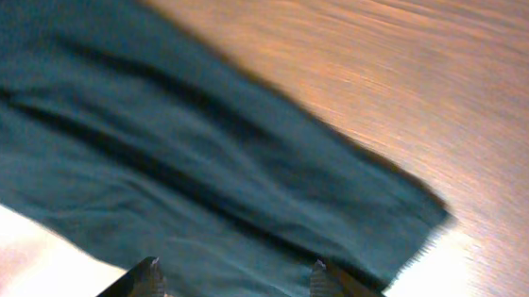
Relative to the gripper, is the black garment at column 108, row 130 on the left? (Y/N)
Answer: Y
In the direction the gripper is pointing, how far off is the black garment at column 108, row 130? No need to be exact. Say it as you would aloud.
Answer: sixteen centimetres
